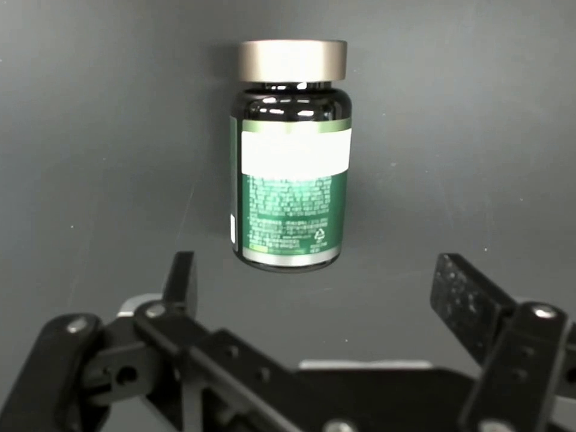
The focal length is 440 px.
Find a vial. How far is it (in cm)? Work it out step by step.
Position in the image: (290, 114)
Edges: (290, 39), (290, 272)
Apparent size = 272 - 39 = 233 px
Physical size ≈ 11.6 cm
Distance = focal length * physical size / apparent size = 440 * 11.6 / 233 = 21.9 cm
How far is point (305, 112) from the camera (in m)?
0.212
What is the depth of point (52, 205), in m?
0.288
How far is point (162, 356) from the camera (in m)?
0.104
